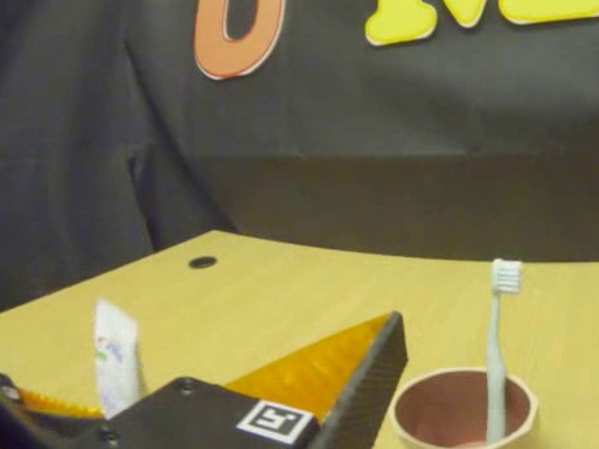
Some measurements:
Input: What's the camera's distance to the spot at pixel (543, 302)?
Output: 42.4 centimeters
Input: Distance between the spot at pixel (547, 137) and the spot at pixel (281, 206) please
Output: 49.3 centimeters
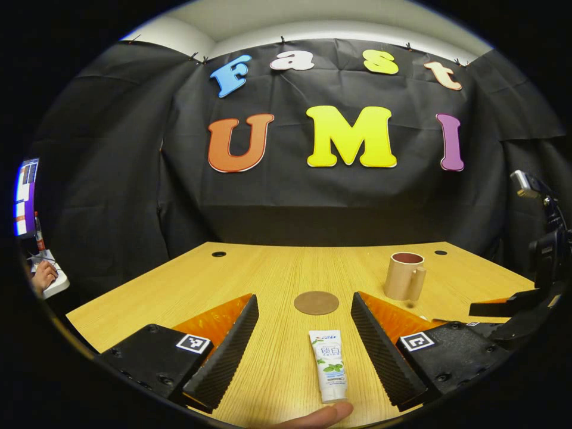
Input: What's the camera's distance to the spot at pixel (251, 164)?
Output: 68.6 centimeters
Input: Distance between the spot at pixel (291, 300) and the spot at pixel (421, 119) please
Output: 87.0 centimeters
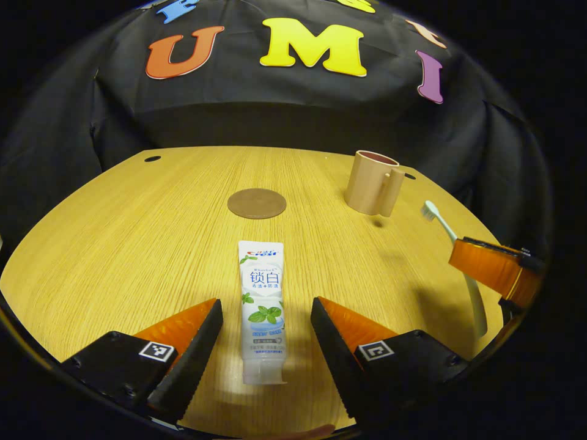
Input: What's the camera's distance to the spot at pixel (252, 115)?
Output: 50.6 centimeters
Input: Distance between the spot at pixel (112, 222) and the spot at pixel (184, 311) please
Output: 22.9 centimeters
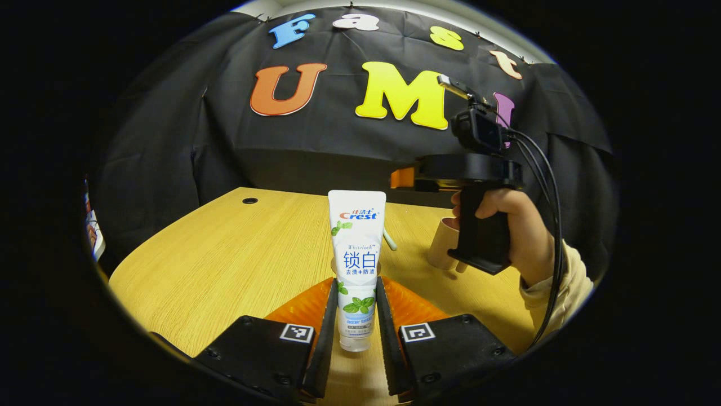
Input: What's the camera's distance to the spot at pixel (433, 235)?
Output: 43.9 centimeters
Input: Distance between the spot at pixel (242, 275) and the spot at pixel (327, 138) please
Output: 51.0 centimeters
